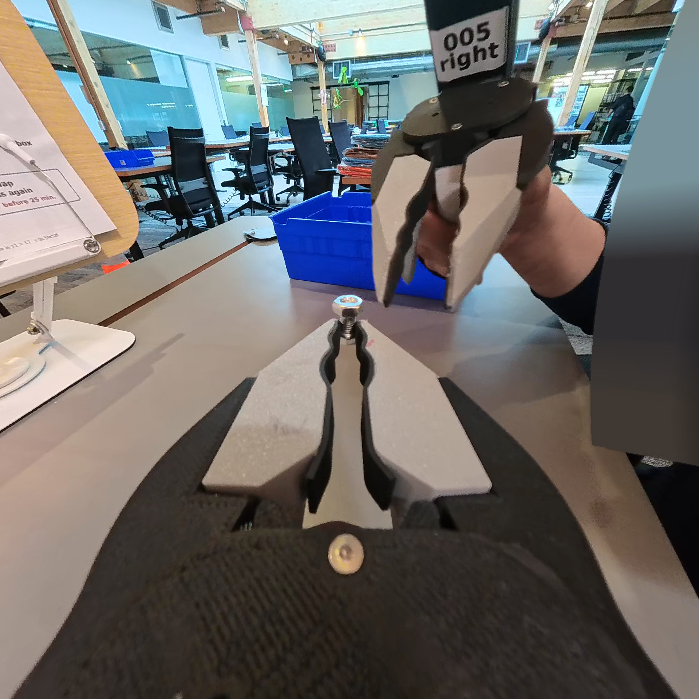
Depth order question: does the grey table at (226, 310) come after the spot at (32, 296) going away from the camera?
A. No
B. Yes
A
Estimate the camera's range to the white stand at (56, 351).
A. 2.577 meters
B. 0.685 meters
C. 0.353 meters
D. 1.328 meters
C
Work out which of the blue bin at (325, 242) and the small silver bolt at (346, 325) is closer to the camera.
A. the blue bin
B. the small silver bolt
B
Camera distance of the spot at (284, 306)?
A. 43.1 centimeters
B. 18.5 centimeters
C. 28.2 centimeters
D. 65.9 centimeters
A
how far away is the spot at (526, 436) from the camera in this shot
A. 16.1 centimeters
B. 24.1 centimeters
B
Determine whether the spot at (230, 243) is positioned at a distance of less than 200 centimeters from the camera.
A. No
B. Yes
B
